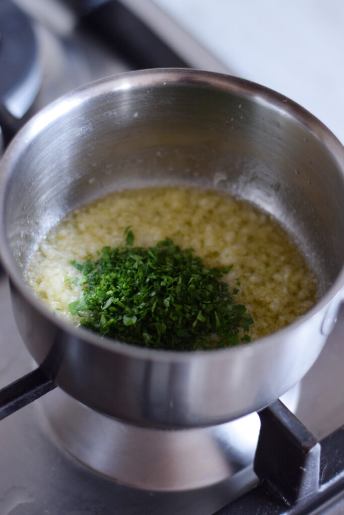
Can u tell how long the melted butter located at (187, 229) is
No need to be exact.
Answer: 12 centimeters.
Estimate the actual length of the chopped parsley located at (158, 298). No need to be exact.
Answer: 7 centimeters.
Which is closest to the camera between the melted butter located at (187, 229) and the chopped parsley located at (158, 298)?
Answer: The chopped parsley.
